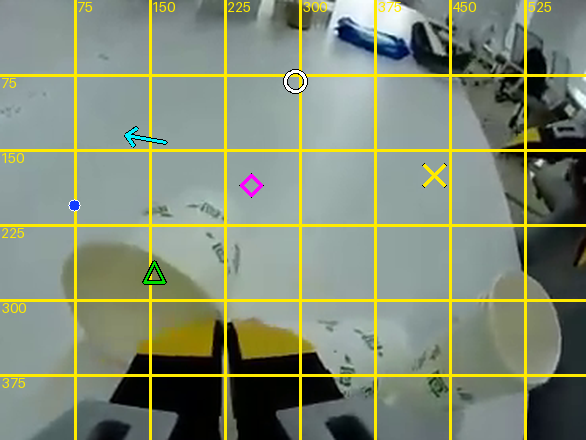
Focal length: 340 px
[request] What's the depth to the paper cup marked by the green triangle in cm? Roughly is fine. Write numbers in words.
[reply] Eleven centimetres
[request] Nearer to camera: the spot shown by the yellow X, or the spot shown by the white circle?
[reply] The spot shown by the yellow X
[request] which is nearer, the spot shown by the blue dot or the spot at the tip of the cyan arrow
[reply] The spot shown by the blue dot
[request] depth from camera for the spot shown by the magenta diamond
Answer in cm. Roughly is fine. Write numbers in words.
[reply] Twenty-nine centimetres
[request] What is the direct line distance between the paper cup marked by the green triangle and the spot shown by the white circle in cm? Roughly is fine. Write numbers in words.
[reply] Forty-one centimetres
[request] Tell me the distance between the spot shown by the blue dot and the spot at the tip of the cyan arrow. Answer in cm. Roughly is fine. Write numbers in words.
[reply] Ten centimetres
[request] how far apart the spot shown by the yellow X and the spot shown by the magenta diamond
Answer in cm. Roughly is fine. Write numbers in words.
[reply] Twenty-four centimetres
